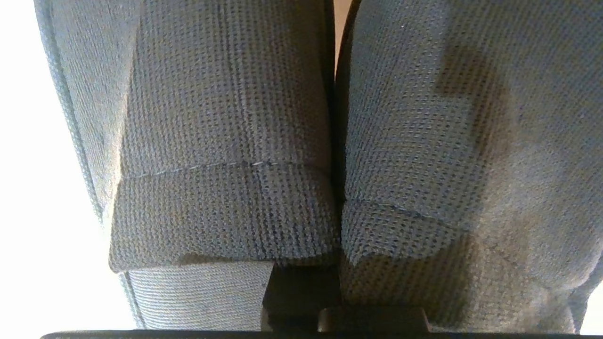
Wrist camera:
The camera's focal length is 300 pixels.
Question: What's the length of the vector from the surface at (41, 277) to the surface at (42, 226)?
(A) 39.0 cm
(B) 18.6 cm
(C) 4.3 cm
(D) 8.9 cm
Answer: D

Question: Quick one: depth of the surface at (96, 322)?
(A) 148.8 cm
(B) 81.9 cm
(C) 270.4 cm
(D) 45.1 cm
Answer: D

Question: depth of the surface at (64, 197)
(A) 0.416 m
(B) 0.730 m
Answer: A

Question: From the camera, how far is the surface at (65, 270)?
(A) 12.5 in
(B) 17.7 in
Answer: B

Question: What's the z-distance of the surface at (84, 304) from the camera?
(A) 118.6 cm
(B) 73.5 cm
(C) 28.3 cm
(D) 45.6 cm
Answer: D

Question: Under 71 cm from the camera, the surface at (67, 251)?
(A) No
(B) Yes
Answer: B

